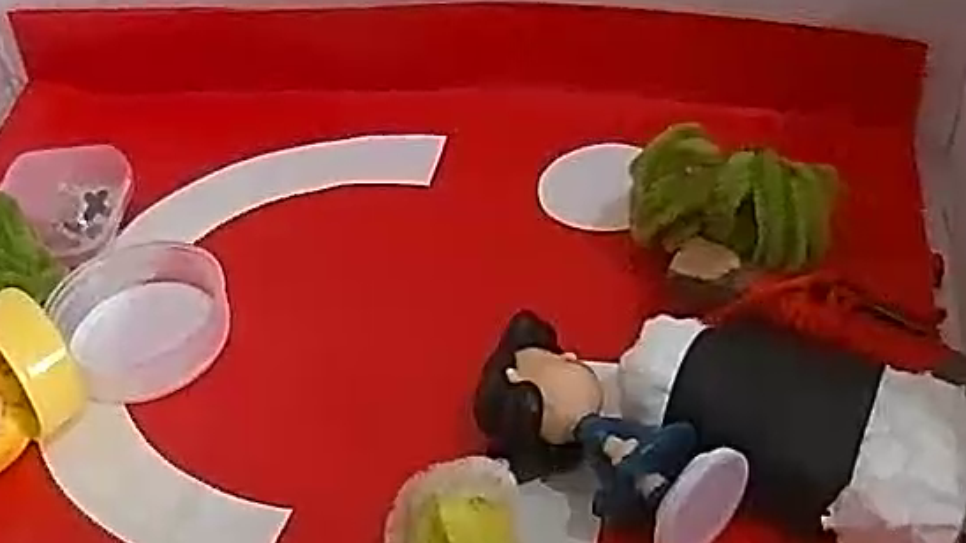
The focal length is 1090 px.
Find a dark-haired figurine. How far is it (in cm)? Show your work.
Pixel: (549, 413)
Endpoints: (486, 368), (721, 530)
Span in pixels = √((721 − 486)² + (530 − 368)²) = 285 px
Real span ≈ 5.0 cm
Depth = focal length × real span ÷ span in pixels = 1090 × 5.0 ÷ 285 = 19.1 cm
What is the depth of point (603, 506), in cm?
17.4
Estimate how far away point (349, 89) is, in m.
0.29
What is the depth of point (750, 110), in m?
0.26
